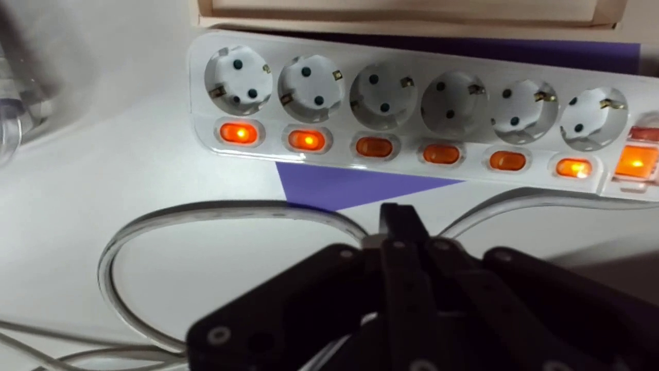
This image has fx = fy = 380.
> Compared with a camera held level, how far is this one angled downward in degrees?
70 deg
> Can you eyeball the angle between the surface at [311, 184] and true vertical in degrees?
85 deg
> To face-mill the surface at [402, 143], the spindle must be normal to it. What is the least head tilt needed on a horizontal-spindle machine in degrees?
87 deg
